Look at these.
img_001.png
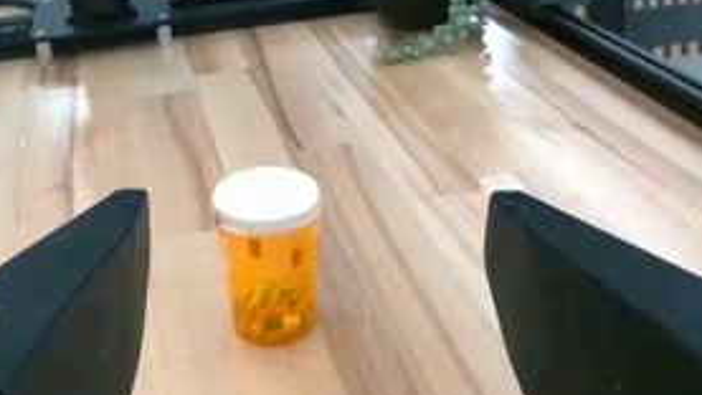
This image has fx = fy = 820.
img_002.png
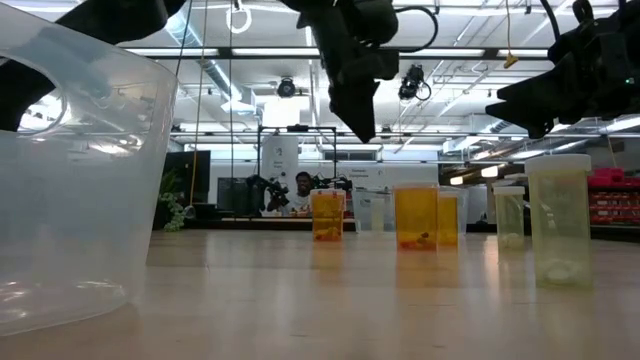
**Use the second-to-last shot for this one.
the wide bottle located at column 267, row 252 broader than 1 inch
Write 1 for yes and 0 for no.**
1

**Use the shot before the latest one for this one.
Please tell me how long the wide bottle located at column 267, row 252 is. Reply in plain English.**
I'd guess 3.1 inches.

